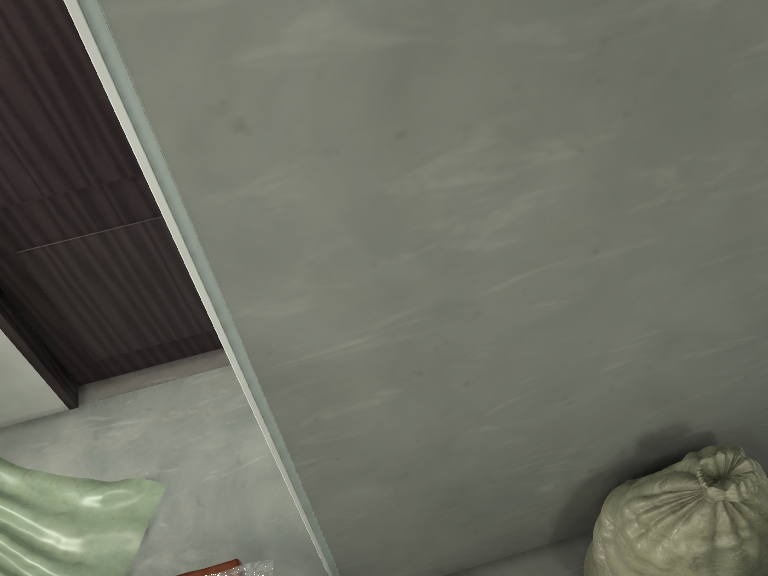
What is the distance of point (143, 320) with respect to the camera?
2949 millimetres

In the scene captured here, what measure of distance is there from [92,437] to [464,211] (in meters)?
2.392

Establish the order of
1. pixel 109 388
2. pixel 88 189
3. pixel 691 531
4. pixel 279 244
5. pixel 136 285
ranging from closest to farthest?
pixel 279 244
pixel 691 531
pixel 88 189
pixel 136 285
pixel 109 388

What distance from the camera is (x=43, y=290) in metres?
2.687

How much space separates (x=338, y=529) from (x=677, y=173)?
130.5 centimetres

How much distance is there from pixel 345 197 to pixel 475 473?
3.691 ft

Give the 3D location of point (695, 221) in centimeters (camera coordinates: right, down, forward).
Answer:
(57.4, -12.3, 135.6)

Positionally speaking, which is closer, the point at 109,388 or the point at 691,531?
the point at 691,531

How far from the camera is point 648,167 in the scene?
120.7 centimetres

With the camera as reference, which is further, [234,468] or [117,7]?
[234,468]

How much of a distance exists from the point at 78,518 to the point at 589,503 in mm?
1882

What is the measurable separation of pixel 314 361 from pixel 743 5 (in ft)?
2.930

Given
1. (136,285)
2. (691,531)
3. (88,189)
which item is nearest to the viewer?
(691,531)

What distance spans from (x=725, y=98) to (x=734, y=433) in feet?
4.731

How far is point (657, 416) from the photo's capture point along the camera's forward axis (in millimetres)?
1993

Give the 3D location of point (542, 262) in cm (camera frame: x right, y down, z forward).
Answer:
(28.6, -4.6, 132.8)

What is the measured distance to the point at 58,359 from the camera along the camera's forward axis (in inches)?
118.24

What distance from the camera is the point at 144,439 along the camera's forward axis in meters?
2.995

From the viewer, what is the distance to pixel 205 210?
103.0 centimetres

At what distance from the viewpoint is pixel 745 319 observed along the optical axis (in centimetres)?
170.0

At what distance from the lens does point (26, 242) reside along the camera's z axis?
98.79 inches

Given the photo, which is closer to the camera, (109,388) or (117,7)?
(117,7)

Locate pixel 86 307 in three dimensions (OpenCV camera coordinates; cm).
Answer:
(-113.6, 7.4, 281.0)
